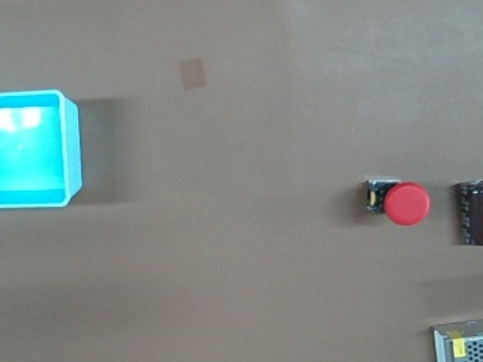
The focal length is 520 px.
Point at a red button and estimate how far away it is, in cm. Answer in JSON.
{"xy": [408, 199], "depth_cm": 45.9}
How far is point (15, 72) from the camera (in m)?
0.55
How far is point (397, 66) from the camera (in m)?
0.52
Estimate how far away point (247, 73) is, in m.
0.53
